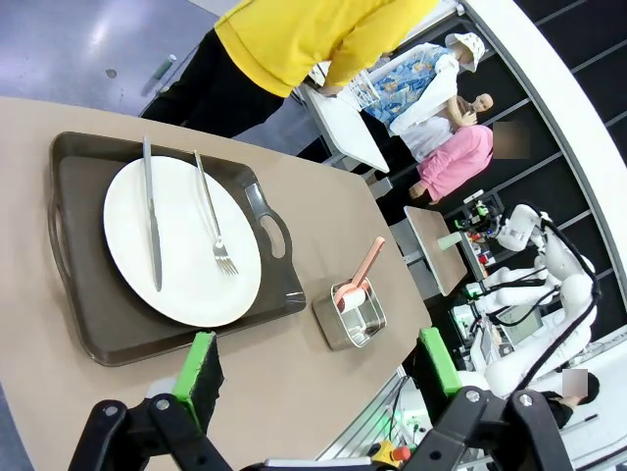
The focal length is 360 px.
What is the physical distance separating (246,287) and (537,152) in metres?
3.953

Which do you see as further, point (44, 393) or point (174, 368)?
point (174, 368)

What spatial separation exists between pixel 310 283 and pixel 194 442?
1.990 ft

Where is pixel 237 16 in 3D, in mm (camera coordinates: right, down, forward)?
(-211, -632, 849)

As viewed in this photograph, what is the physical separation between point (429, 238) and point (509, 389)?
153.3 cm

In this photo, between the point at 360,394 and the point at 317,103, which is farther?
the point at 317,103

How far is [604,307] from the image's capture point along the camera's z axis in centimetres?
305.6

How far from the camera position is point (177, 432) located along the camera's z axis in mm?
83

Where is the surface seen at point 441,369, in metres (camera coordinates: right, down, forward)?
(0.045, 0.045, 0.113)

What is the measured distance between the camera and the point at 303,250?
0.716m

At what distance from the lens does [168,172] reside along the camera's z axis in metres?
0.485

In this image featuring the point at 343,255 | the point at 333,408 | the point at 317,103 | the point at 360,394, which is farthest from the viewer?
the point at 317,103

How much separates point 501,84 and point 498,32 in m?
0.639

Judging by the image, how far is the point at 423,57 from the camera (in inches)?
84.07

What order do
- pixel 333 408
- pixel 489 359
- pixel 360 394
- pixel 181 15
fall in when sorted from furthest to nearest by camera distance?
pixel 181 15
pixel 489 359
pixel 360 394
pixel 333 408

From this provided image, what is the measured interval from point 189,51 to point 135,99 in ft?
2.901

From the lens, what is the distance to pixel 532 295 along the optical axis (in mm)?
1834

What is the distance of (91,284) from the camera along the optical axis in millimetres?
336

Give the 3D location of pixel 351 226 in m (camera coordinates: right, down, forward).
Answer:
(0.106, -0.041, 0.972)

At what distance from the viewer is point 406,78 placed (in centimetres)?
223.2

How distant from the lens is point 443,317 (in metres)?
2.048

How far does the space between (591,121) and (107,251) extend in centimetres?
426.0
